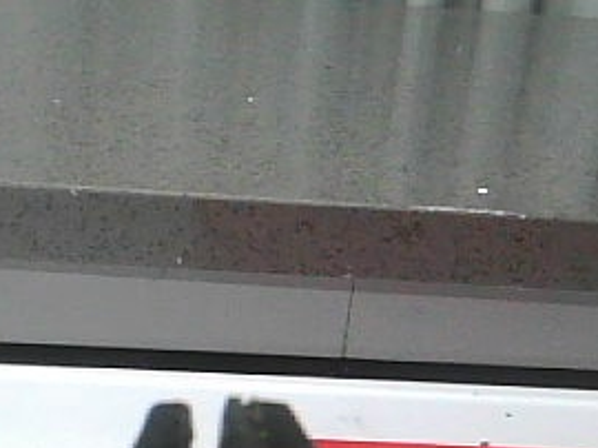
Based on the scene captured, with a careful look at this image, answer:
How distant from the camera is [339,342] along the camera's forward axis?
1.851 feet

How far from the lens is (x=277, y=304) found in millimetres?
548

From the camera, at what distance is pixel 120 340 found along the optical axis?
0.552m

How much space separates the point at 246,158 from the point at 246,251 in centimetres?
7.1

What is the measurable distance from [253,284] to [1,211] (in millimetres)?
128

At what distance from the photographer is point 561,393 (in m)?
0.575

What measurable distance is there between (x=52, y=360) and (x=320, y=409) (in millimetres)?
140

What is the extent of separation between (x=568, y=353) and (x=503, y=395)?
0.044m

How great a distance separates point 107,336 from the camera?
1.802 feet

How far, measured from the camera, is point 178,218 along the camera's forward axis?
1.701ft

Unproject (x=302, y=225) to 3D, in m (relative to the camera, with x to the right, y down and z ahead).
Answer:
(0.002, 0.001, 0.526)

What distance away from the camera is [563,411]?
557mm

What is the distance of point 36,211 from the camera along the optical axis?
20.10 inches

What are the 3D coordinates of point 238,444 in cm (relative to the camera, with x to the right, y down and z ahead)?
(-0.6, 2.2, 10.8)

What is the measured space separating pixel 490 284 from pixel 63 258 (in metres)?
0.212

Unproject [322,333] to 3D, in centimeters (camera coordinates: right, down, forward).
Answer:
(1.2, 5.7, 56.1)

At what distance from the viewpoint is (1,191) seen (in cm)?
50.5
